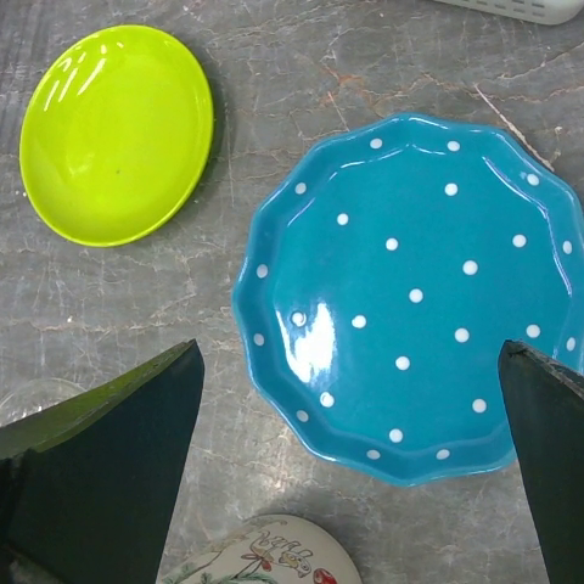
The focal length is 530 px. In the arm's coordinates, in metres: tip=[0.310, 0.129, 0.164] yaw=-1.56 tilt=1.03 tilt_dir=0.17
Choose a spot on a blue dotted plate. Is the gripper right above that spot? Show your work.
Blue dotted plate: pixel (420, 260)
Where the gripper would land: (418, 356)
Error right in the picture ≈ 0.002 m
Error up in the picture ≈ 0.053 m
Picture right, in the arm's axes = (cos(yaw), sin(yaw)) = (cos(-1.56), sin(-1.56)) = (0.011, -1.000)
Picture up, in the arm's axes = (-sin(yaw), cos(yaw)) = (1.000, 0.011)
Move = error right × picture right + error up × picture up = 0.002 × (0.011, -1.000) + 0.053 × (1.000, 0.011) = (0.053, -0.001) m
Goal = tip + move = (0.310, 0.129) + (0.053, -0.001) = (0.363, 0.128) m
Length of the move = √(0.053² + (-0.001)²) = 0.053 m
Lined up (within 0.02 m)? 0.053 ≥ 0.02, so no
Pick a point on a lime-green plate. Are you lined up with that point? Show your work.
Lime-green plate: pixel (119, 118)
Where the gripper would land: (418, 356)
Error right in the picture ≈ -0.204 m
Error up in the picture ≈ 0.162 m
Picture right, in the arm's axes = (cos(yaw), sin(yaw)) = (cos(-1.56), sin(-1.56)) = (0.011, -1.000)
Picture up, in the arm's axes = (-sin(yaw), cos(yaw)) = (1.000, 0.011)
Move = error right × picture right + error up × picture up = -0.204 × (0.011, -1.000) + 0.162 × (1.000, 0.011) = (0.160, 0.206) m
Goal = tip + move = (0.310, 0.129) + (0.160, 0.206) = (0.470, 0.335) m
Length of the move = √(0.160² + 0.206²) = 0.261 m
Lined up (within 0.02 m)? 0.261 ≥ 0.02, so no
